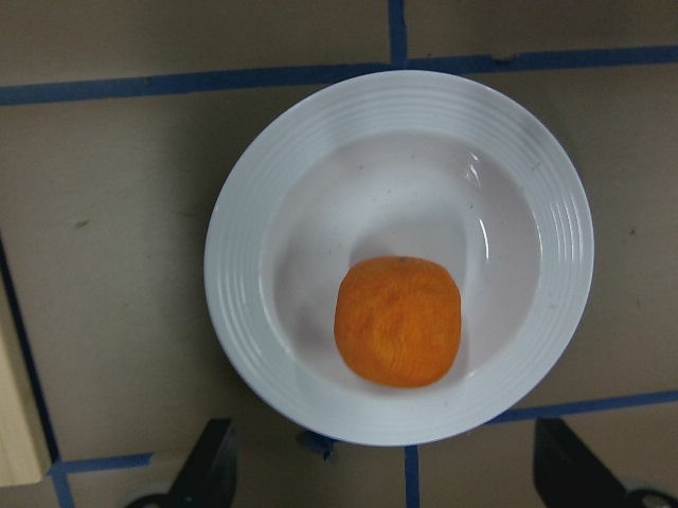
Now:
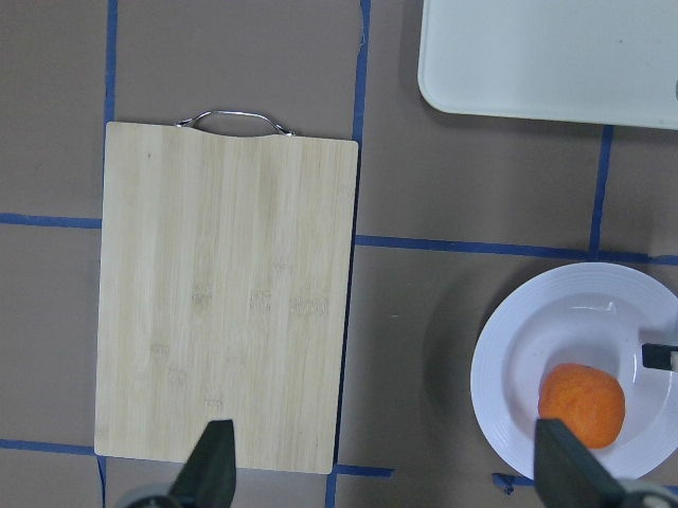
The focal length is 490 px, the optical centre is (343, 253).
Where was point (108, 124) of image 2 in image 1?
out of view
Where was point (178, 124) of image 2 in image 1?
out of view
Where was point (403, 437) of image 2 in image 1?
[154, 407]
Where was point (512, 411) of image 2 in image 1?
[301, 344]
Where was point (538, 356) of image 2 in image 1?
[336, 252]
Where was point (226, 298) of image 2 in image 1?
out of view
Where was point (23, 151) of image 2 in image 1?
out of view
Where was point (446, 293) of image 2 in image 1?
[168, 173]
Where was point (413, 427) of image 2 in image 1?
[167, 389]
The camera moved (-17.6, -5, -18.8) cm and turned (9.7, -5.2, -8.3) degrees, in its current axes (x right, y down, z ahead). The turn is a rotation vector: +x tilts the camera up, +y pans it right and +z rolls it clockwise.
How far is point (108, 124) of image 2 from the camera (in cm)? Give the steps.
In image 1: out of view, so can't triangulate
Depth ≈ 47.2 cm
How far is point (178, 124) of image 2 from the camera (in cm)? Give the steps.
In image 1: out of view, so can't triangulate
Depth ≈ 47.7 cm
